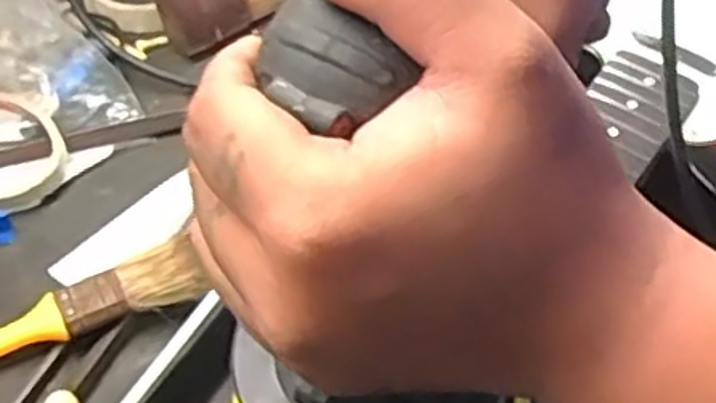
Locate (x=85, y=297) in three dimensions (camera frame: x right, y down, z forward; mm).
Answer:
(-139, 50, 487)

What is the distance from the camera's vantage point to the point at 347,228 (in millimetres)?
212

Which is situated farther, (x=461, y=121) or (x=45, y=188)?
(x=45, y=188)

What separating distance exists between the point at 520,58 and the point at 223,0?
0.440 m

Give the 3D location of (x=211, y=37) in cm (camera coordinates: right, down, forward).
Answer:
(-9.8, -10.9, 63.9)

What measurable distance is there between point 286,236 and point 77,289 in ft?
0.998

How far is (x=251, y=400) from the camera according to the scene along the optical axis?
0.352 meters

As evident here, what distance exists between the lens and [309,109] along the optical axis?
238 mm

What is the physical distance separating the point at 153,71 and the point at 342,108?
413 millimetres

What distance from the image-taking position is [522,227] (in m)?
0.220

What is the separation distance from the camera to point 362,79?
23.6 centimetres

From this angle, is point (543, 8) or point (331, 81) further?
point (543, 8)

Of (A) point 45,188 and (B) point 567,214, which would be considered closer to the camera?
(B) point 567,214

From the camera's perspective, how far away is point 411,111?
0.739 feet

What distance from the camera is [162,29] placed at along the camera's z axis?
0.650 m

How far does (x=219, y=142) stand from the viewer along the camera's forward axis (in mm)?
231

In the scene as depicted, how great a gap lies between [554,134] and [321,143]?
0.183 ft

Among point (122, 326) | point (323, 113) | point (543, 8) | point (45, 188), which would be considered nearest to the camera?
point (323, 113)

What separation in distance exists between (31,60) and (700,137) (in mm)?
405

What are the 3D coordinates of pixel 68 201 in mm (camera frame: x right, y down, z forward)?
(-169, 0, 558)

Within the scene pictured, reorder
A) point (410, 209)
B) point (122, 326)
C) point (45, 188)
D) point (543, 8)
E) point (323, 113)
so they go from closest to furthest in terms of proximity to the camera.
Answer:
point (410, 209) < point (323, 113) < point (543, 8) < point (122, 326) < point (45, 188)

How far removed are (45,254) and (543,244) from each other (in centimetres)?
39.1

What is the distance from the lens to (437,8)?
220mm
